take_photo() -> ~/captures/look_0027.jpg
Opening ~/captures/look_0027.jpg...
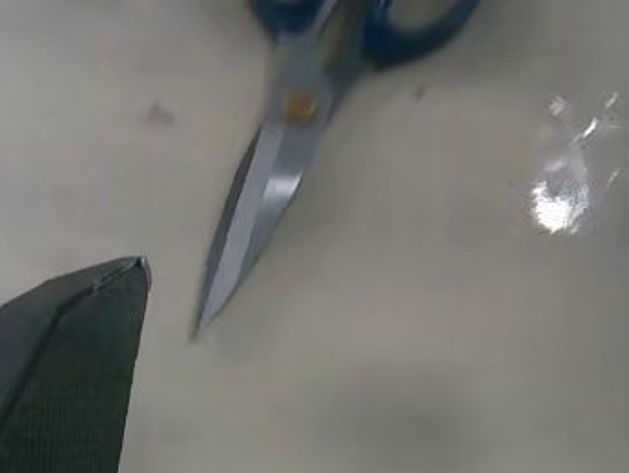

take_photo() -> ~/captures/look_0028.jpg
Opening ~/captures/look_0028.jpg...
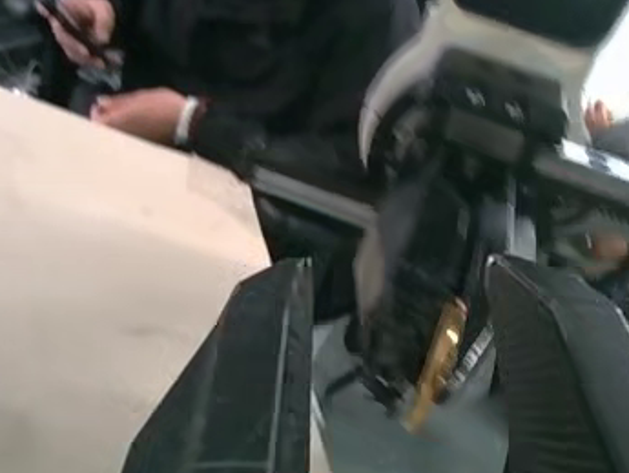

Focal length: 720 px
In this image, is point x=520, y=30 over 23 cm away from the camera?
no

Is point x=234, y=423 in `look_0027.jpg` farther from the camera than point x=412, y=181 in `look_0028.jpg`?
no

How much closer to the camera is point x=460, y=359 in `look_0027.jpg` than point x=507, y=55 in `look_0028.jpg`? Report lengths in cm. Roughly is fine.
3

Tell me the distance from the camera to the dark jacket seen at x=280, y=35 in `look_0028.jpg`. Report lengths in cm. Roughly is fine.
94

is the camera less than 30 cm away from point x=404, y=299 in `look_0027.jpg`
yes

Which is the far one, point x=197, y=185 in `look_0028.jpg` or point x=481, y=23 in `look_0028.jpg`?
point x=197, y=185 in `look_0028.jpg`

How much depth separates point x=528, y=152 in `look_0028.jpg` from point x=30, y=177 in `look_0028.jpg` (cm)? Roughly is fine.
34

